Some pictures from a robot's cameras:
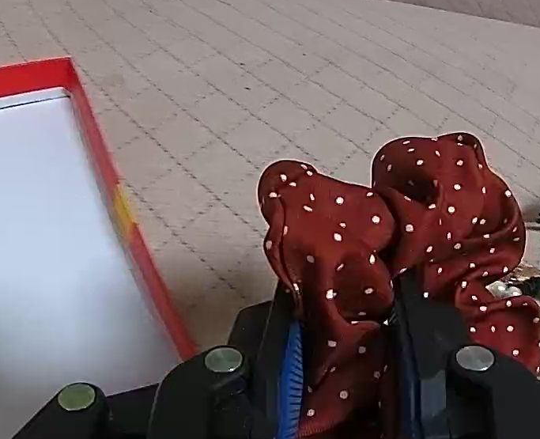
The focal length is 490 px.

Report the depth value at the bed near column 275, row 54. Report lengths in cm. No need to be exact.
38 centimetres
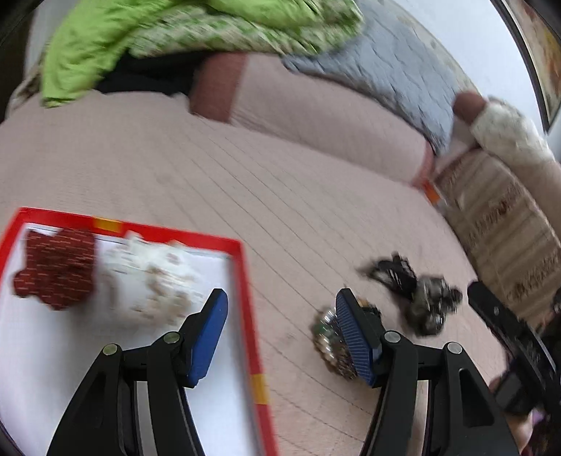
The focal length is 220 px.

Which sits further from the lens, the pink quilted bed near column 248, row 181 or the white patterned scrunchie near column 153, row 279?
the pink quilted bed
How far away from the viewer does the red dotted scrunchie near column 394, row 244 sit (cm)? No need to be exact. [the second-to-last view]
11 centimetres
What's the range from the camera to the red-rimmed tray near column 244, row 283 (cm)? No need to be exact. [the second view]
19 centimetres
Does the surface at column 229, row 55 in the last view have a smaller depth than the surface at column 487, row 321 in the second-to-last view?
no
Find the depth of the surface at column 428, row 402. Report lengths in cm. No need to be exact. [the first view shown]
7 centimetres
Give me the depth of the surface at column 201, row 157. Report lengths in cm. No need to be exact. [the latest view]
32 centimetres
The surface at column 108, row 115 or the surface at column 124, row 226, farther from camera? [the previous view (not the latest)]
the surface at column 108, row 115
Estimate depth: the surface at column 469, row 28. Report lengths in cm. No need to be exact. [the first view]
50 centimetres
